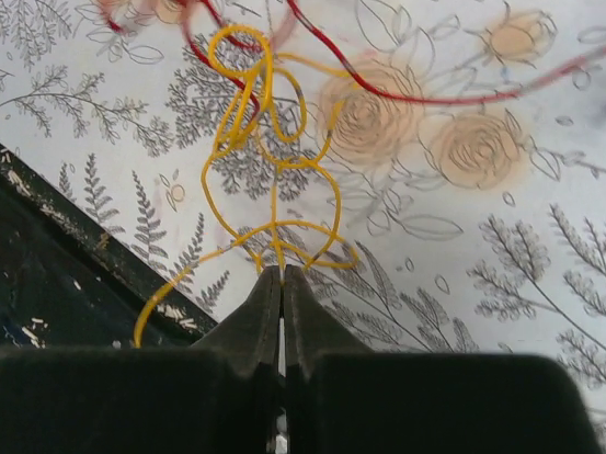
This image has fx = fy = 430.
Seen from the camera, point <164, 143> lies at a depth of 0.196 m.
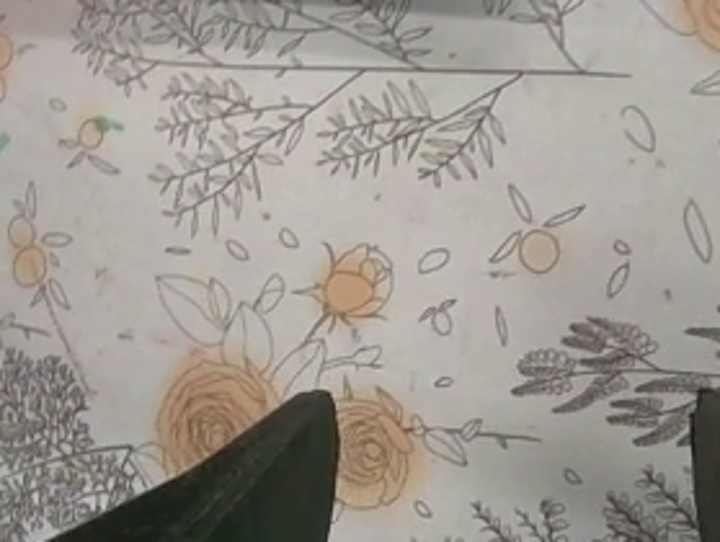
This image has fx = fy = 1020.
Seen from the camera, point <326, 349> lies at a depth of 0.245 m.
